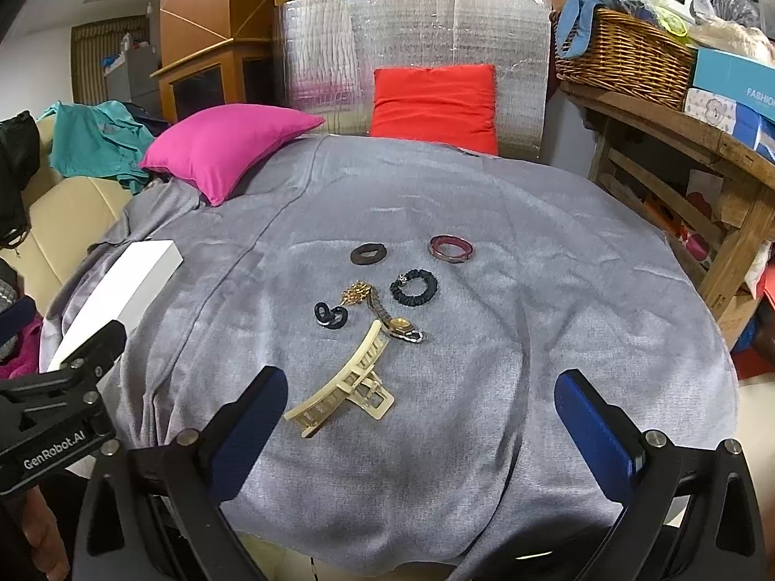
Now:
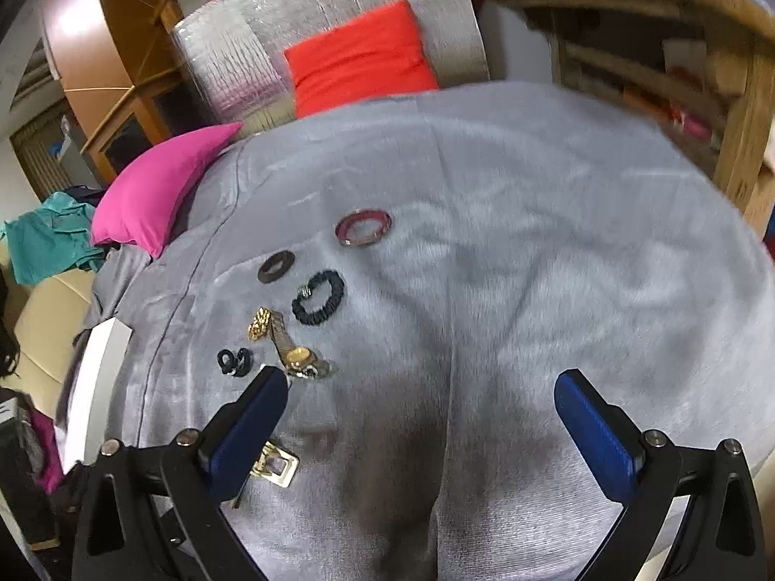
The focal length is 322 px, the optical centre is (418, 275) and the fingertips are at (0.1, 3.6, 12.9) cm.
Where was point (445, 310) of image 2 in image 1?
[515, 320]
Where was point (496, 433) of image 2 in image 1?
[551, 396]
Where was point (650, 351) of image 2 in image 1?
[638, 372]
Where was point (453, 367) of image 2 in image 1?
[524, 352]
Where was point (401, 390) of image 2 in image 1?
[488, 360]
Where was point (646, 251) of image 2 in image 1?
[643, 316]
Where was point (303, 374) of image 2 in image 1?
[406, 336]
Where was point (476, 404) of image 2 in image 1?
[538, 376]
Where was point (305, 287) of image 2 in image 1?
[403, 276]
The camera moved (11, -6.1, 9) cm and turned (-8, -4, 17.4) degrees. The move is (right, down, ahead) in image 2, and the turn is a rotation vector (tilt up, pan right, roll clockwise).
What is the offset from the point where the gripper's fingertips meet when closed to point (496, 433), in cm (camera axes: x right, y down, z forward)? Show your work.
Same point in image 1: (551, 396)
Lens distortion: noticeable, but triangulation still works here
Without the rotation = (551, 396) rotated by (8, 4, -17.4) degrees = (597, 303)
Disparity in y = 303 - 433 = -130 px
Pixels from centre = 303 - 275 = 28 px
Depth = (focal length · move down - pixels from centre · move ahead) / disparity = (322 · (-6.1) - 28 · 9) / (-130) = (-1964.2 - 252) / (-130) = -2216.2 / (-130) = 17.0 cm
Right of the camera ≈ 4.6 cm
Down from the camera ≈ 9.3 cm
Offset = (right, down, depth) - fingertips = (4.6, 9.3, 17.0) - (0.1, 3.6, 12.9) = (4.5, 5.7, 4.1) cm
If I closed now, would that point be between the fingertips? no
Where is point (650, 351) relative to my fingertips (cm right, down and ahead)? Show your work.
Same point in image 1: (638, 372)
Lens distortion: too large to triangulate
Depth ≈ 16.6 cm
Right of the camera ≈ 15.1 cm
Down from the camera ≈ 4.9 cm
Offset = (right, down, depth) - fingertips = (15.1, 4.9, 16.6) - (0.1, 3.6, 12.9) = (15.0, 1.3, 3.7) cm
If I closed now, would that point be between the fingertips? no
